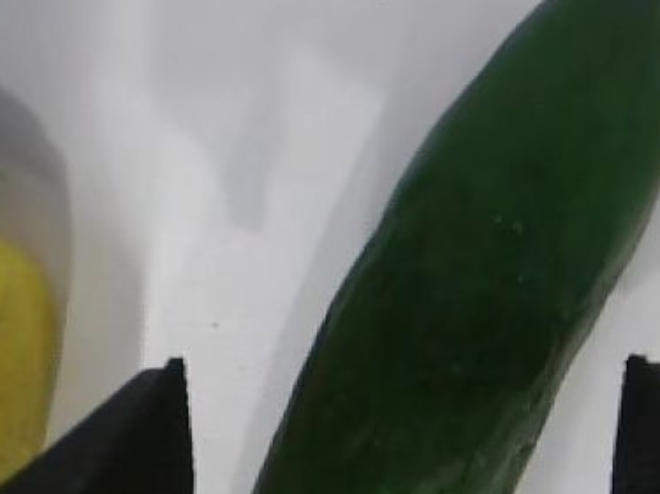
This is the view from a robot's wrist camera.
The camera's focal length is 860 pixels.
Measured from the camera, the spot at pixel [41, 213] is 18.1 cm away.
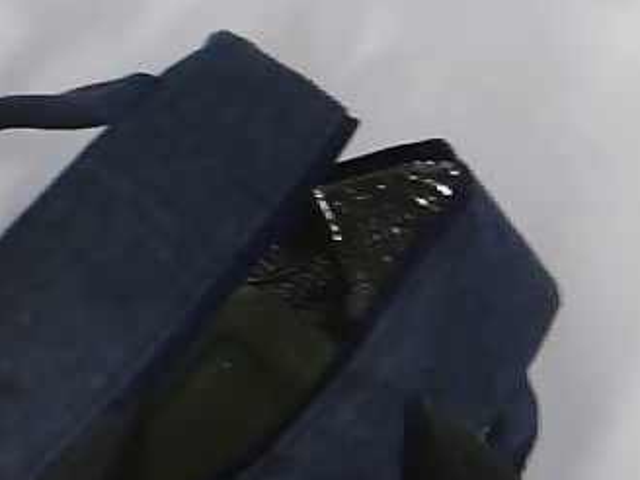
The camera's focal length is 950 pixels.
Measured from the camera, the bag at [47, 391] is 23.2 cm away.
